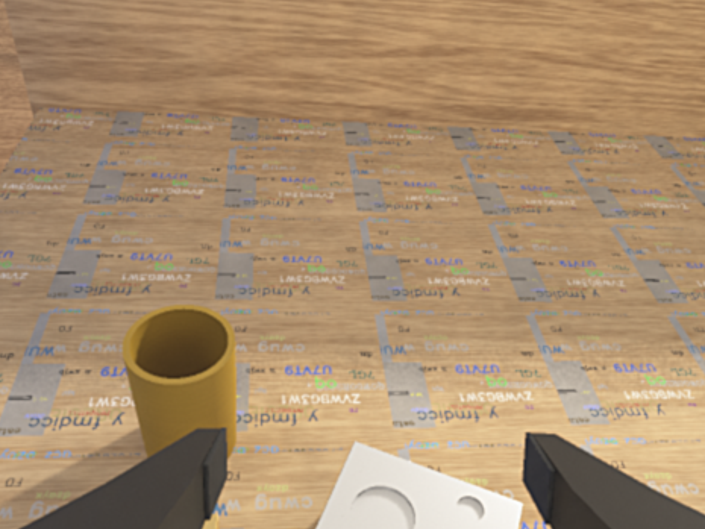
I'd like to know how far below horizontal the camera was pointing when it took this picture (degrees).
~39°
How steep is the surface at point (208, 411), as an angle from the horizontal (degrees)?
~89°
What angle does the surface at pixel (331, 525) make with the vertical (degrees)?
~90°
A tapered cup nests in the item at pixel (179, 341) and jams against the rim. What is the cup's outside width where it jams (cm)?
~6.6 cm
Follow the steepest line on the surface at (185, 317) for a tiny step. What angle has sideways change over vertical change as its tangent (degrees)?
~1°
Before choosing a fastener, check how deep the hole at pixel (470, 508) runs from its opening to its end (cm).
~0.3 cm
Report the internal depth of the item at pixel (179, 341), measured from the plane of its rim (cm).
~10.8 cm
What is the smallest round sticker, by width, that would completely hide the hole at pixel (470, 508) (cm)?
~1.8 cm
